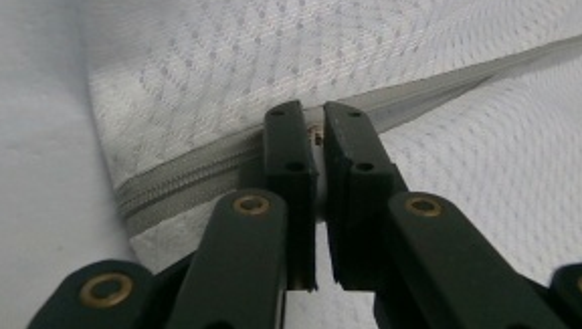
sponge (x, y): no sponge in view
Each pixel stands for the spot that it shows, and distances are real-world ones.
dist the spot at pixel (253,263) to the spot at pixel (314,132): 0.063 m
